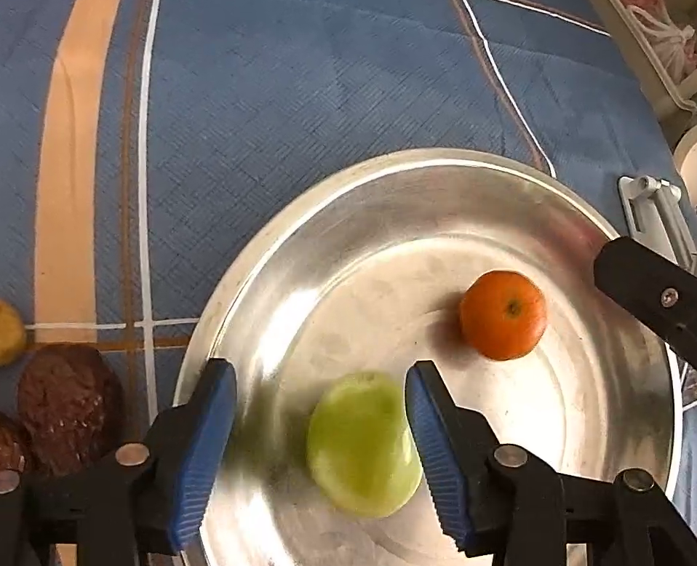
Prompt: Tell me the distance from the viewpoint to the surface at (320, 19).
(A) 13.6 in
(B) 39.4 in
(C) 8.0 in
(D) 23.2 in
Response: C

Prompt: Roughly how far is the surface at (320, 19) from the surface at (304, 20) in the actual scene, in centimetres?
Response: 0.9 cm

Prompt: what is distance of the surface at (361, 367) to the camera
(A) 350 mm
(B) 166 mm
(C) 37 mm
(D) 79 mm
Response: B

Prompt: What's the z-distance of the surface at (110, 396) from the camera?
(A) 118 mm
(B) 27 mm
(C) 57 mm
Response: A

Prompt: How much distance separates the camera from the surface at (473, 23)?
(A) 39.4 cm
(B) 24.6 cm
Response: B

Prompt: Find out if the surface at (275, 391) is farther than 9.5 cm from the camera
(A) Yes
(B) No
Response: A

